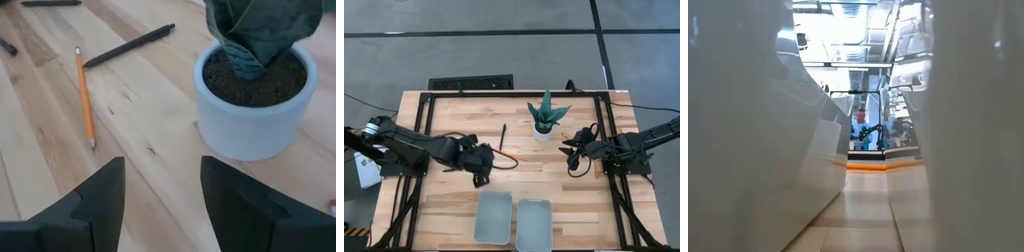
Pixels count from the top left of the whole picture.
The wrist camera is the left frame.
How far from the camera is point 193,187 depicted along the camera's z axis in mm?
253

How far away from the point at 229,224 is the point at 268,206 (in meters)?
0.020

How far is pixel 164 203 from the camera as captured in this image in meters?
0.248

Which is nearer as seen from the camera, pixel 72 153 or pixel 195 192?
pixel 195 192

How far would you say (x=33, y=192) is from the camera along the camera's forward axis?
0.878 feet

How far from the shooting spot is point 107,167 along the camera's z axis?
0.307ft

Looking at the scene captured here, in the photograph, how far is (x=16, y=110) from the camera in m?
0.340

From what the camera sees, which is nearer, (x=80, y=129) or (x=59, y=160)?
(x=59, y=160)

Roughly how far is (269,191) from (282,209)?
0.011 m

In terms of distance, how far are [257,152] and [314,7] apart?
0.473 ft

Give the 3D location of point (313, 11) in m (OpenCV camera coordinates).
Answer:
(0.067, -0.053, 0.129)

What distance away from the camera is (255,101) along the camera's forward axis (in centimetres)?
21.2

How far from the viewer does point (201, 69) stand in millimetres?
234

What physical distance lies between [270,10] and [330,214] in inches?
6.93

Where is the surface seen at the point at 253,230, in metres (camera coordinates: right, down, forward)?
(0.022, 0.027, 0.072)

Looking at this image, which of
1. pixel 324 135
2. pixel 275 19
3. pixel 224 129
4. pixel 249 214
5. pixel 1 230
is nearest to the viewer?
pixel 1 230

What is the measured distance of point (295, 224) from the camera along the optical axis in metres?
0.059
